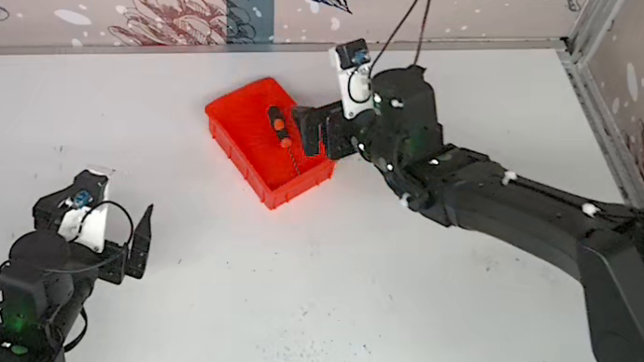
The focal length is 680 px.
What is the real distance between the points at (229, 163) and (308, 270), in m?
0.212
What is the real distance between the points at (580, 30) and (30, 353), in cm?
108.5
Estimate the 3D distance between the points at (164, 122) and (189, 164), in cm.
8.1
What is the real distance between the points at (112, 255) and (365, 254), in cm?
39.0
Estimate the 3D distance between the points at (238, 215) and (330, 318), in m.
0.210
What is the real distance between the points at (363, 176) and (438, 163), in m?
0.356
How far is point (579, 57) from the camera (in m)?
1.267
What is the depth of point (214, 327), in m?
0.903
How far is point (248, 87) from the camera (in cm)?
110.6
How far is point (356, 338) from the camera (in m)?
0.901
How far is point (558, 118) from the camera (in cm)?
113.9
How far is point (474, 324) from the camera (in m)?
0.903
